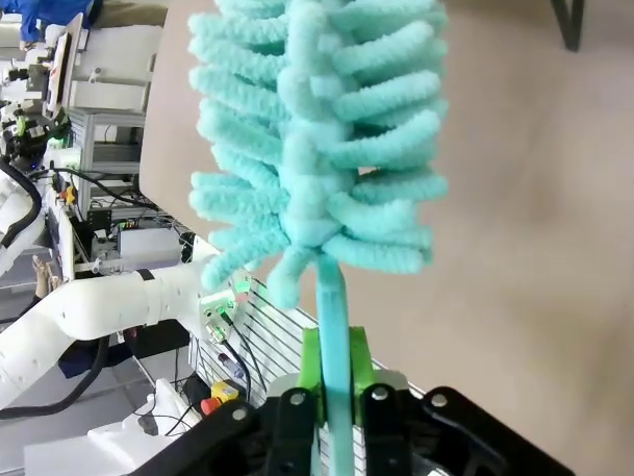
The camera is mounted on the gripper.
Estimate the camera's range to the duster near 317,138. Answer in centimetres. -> 9.7
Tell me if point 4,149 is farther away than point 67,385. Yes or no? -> no
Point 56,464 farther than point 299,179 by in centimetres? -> 50.4
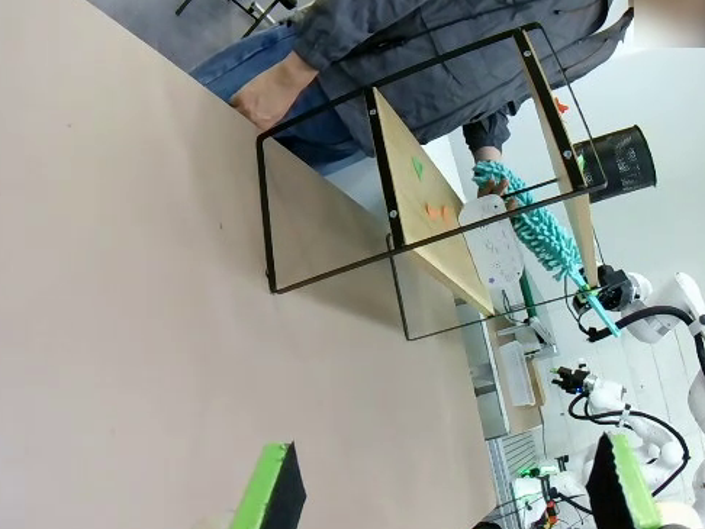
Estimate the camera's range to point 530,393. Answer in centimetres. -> 223.4
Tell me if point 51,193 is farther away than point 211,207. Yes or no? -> no
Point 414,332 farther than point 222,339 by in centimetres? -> 48.8
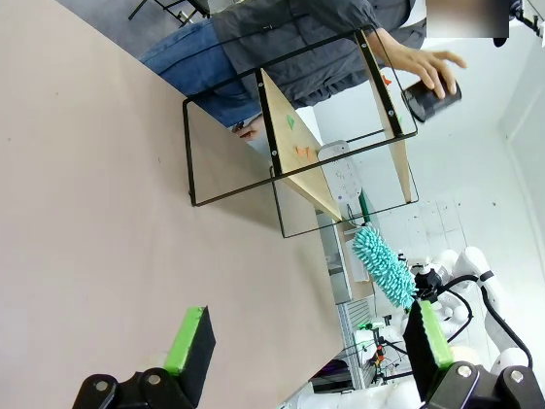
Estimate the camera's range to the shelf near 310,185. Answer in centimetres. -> 63.6
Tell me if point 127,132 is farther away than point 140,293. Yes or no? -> yes
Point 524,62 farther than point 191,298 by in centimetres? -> 166.9
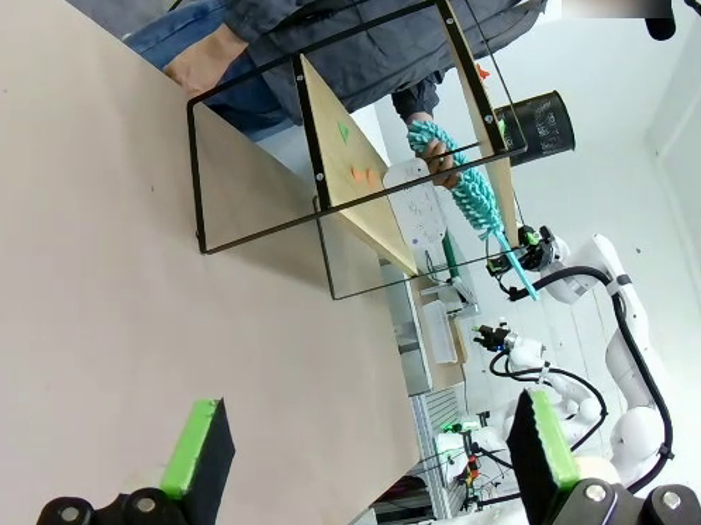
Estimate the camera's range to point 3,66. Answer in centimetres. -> 32.6
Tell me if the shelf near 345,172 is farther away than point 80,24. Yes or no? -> yes
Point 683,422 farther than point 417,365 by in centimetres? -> 89.0
